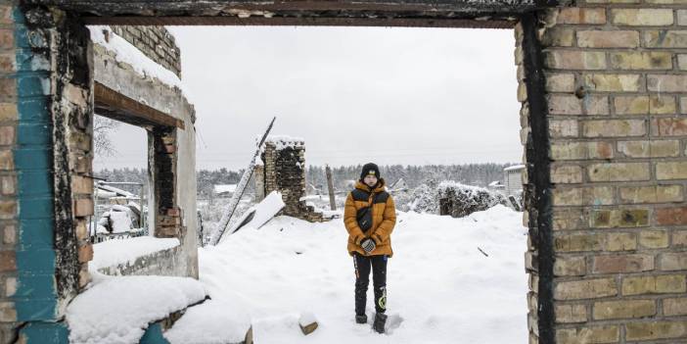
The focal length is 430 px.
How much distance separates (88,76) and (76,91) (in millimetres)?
143

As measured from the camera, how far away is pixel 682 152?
2.04 meters

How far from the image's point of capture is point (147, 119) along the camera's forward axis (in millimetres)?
4738

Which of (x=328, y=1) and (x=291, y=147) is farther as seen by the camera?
(x=291, y=147)

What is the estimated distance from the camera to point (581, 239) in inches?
79.0

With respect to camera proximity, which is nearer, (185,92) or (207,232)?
(185,92)

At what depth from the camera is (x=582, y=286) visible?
6.54 ft

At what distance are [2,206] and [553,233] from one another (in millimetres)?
2518

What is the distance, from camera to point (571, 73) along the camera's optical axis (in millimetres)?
2027

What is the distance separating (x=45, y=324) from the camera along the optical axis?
1976 mm

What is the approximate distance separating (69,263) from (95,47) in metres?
2.10

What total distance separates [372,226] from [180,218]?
2.65 meters

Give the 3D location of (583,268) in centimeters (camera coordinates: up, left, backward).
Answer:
(-44, -110, -200)

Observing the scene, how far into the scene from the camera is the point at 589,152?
2.02 meters

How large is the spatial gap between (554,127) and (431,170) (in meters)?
47.8

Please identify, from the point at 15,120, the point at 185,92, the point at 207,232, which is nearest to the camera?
the point at 15,120

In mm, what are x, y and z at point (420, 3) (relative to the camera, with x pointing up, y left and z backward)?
(776, -354, -2002)

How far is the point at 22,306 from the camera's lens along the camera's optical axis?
1.96 meters

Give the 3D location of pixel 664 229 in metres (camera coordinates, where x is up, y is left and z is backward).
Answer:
(-0.27, -1.50, -2.02)

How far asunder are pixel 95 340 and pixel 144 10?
5.08ft

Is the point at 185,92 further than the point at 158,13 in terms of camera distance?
Yes

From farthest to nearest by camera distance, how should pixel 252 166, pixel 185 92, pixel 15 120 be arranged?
pixel 252 166 > pixel 185 92 > pixel 15 120

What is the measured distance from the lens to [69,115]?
2.12m
